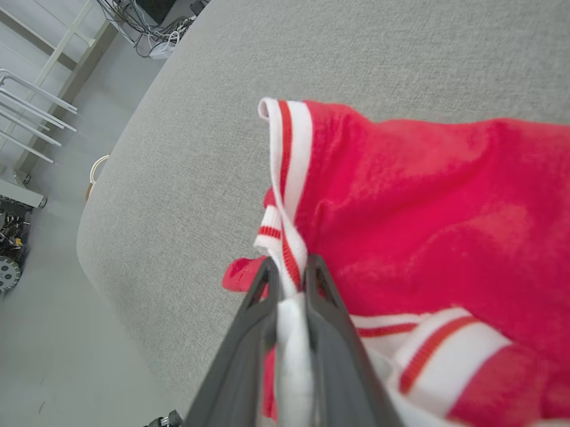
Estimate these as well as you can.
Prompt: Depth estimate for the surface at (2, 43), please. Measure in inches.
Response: 70.6 inches.

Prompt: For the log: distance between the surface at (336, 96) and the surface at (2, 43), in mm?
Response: My estimate is 2668 millimeters.

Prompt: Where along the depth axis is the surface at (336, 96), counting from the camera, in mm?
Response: 196 millimeters or so.

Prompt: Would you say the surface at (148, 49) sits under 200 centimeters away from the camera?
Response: yep

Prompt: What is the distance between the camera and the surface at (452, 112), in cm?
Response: Roughly 14.4 centimeters from the viewpoint.

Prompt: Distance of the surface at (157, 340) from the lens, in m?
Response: The surface at (157, 340) sits about 0.219 meters away.

